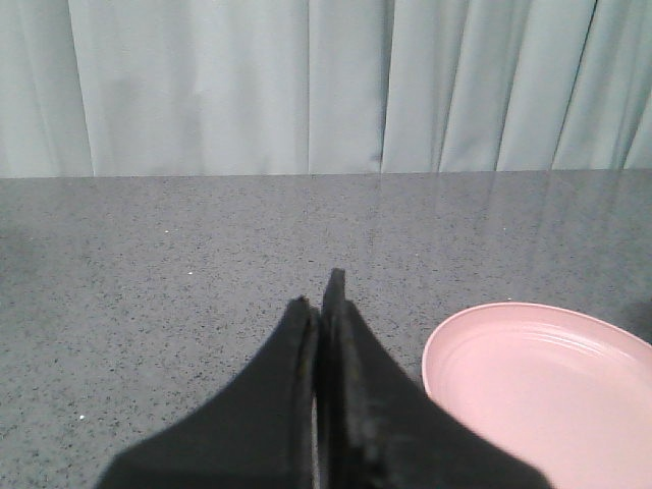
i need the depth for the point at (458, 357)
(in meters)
~0.403 m

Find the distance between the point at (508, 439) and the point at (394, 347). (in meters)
~0.112 m

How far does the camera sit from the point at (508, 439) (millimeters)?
~340 mm

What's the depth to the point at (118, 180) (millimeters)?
~739 mm

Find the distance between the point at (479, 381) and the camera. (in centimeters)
~38.6 cm

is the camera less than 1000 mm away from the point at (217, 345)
yes

